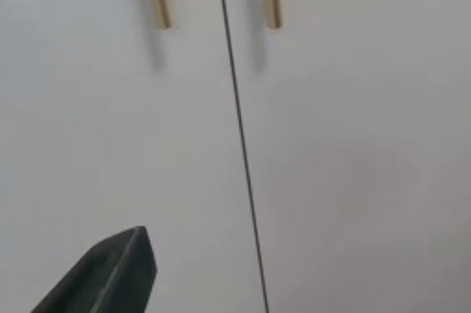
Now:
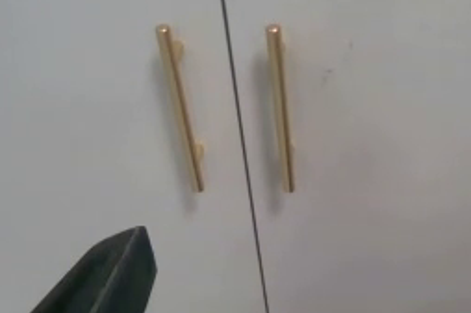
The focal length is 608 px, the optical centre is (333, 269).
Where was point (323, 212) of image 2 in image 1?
[314, 68]
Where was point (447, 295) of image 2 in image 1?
[460, 185]
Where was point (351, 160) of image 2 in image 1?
out of view
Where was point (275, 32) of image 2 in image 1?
out of view
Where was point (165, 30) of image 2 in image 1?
out of view
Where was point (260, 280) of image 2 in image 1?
[241, 165]
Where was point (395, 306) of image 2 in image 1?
[400, 200]
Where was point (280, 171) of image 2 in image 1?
[262, 6]
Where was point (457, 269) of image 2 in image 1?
out of view
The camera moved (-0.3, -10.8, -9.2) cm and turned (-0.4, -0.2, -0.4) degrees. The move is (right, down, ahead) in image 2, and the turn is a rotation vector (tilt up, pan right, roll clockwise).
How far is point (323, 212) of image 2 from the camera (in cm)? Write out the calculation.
In image 1: (314, 68)
Lens distortion: small
With the camera's turn undone = (314, 68) rotated by (0.4, 0.2, 0.4) degrees = (318, 63)
Disparity in y = 63 - 212 = -149 px
Pixels from centre = 63 - 269 = -206 px
Depth = (focal length × move down - pixels from centre × move ahead) / disparity = (608 × (-10.8) - (-206) × (-9.2)) / (-149) = (-6566.4 - 1895.2) / (-149) = -8461.6 / (-149) = 56.8 cm
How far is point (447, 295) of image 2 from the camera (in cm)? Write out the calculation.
In image 1: (460, 185)
Lens distortion: small
With the camera's turn undone = (460, 185) rotated by (0.4, 0.2, 0.4) degrees = (463, 182)
Disparity in y = 182 - 295 = -113 px
Pixels from centre = 182 - 269 = -87 px
Depth = (focal length × move down - pixels from centre × move ahead) / disparity = (608 × (-10.8) - (-87) × (-9.2)) / (-113) = (-6566.4 - 800.4) / (-113) = -7366.8 / (-113) = 65.2 cm
